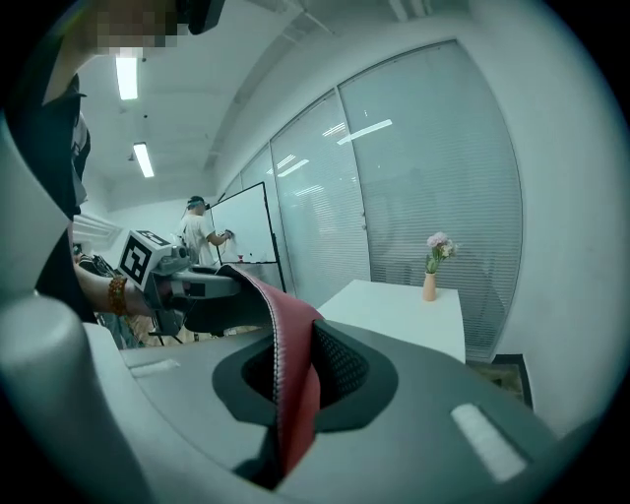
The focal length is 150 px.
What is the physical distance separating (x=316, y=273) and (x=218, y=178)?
4.460 m

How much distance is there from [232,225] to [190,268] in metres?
2.018

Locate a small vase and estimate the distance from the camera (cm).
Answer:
(431, 285), 56.7 cm

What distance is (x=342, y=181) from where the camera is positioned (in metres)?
1.250

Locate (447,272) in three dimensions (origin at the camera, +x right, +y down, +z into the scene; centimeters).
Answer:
(92.4, 15.4, 80.1)

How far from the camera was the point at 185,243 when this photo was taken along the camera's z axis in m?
1.288

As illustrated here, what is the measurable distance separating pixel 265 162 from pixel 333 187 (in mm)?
1368

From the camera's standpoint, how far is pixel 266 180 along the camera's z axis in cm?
209.5

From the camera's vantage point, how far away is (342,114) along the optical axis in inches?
41.97

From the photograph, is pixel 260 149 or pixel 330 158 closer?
pixel 330 158

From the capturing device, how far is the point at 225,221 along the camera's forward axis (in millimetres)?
2027

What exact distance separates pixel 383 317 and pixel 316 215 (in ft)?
3.958

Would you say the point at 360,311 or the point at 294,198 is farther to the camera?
the point at 294,198

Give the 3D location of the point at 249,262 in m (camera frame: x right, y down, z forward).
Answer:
(-0.844, 0.173, 1.926)

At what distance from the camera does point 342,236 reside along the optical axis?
54.39 inches

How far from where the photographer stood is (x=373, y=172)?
103.9 centimetres

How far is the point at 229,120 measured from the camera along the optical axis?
96.96 inches
